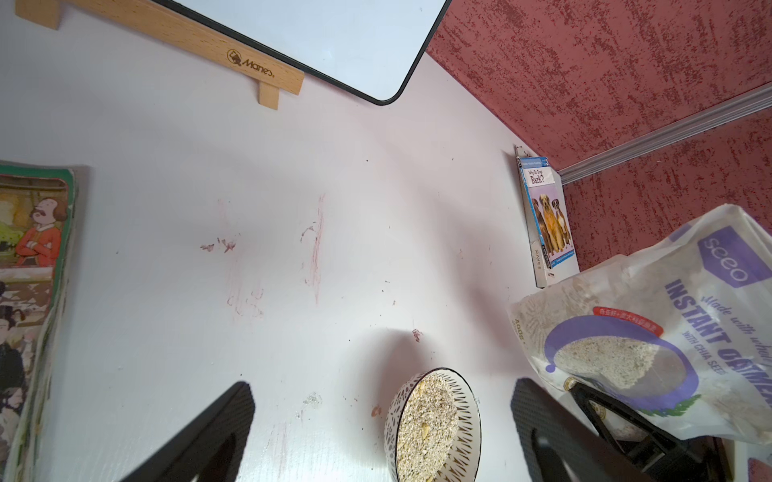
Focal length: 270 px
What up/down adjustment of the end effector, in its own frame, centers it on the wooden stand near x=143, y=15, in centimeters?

13.3 up

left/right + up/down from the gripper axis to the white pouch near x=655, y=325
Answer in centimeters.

20.6 to the right, then 5.9 down

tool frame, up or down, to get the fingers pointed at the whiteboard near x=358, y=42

up

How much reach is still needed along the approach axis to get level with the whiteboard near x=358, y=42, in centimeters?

25.1

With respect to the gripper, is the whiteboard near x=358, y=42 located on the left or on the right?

left

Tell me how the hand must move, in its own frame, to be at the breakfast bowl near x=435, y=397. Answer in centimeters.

5.0 to the right, then 15.8 down, then 10.7 forward

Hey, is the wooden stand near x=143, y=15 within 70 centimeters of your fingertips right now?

Yes

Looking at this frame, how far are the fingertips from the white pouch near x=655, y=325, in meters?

0.233

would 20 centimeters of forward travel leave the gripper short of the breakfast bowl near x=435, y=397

No

